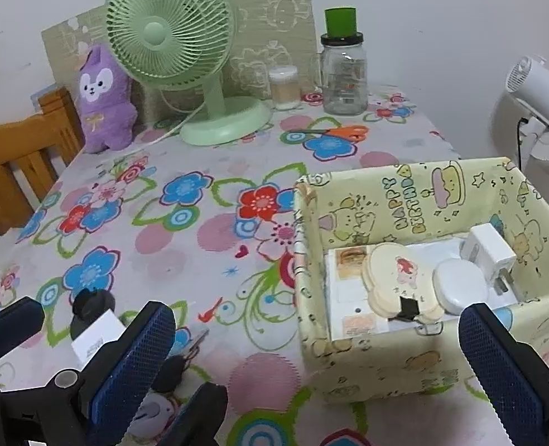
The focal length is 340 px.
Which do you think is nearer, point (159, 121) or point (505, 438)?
point (505, 438)

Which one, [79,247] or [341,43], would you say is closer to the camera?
[79,247]

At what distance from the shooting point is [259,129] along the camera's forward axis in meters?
0.579

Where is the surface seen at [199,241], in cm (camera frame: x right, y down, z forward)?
(-8.6, 2.2, 38.8)

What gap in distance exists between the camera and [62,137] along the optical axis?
2.226 feet

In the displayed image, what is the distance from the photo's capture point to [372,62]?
64.2cm

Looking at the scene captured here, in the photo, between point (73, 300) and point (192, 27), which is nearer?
point (73, 300)

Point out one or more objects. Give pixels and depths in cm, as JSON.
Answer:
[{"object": "yellow fabric box", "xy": [436, 361], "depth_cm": 16.3}, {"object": "round white case", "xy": [458, 284], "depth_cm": 24.8}, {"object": "cream compact", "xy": [397, 281], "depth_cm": 26.0}, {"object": "white charger", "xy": [489, 251], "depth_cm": 24.7}]

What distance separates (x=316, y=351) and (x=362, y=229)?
0.523ft

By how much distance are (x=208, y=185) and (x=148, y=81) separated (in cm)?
20.5

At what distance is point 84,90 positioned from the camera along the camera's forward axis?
1.907ft

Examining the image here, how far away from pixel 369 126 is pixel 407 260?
0.316m

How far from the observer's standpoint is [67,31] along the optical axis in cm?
56.4

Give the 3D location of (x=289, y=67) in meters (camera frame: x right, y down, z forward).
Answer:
(0.024, -0.294, 0.607)

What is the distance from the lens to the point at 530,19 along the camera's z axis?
0.530m

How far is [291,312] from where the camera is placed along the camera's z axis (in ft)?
0.980

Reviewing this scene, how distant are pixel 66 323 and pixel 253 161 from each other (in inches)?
13.28

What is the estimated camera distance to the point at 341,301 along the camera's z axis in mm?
262
